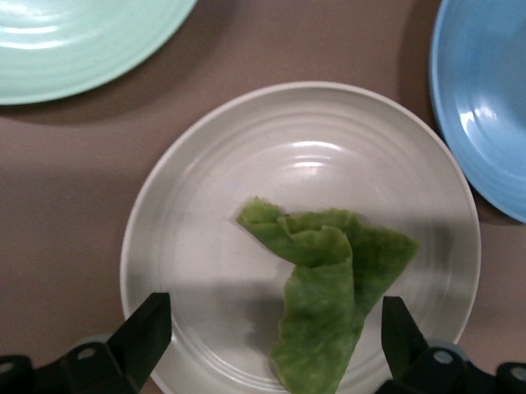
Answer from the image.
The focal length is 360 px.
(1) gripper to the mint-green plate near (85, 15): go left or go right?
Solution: The mint-green plate near (85, 15) is positioned to the gripper's left.
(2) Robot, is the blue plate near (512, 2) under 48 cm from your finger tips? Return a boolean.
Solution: true
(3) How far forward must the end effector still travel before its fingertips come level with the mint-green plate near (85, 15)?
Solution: Looking down the gripper's axis, the fingertips are behind the mint-green plate near (85, 15) by 2.3 cm.
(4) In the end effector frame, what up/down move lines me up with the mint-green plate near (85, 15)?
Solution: In the gripper frame, the vertical correction needed to align with the mint-green plate near (85, 15) is 14.0 cm up.
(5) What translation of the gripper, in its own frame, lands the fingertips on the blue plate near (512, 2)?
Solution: In the end effector's own frame, reaching the blue plate near (512, 2) takes a move of 14.8 cm right, 16.9 cm up and 8.2 cm forward.
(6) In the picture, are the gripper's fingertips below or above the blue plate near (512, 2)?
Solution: In the picture, the gripper's fingertips are below the blue plate near (512, 2).
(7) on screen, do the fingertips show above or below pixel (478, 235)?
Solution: In the image, the fingertips are below pixel (478, 235).
